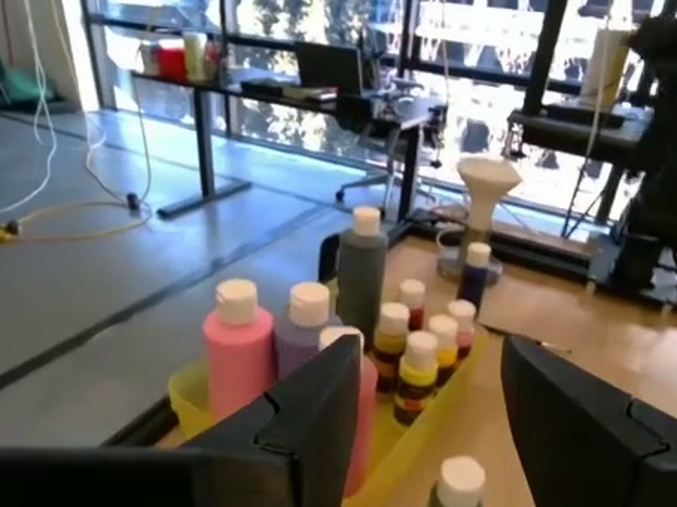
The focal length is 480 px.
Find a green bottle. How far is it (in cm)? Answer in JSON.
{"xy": [456, 506], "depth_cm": 29.1}
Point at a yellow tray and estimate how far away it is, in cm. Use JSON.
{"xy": [386, 473], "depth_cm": 35.5}
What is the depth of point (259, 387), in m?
0.349
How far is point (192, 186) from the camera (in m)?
3.135
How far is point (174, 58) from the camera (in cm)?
228.9
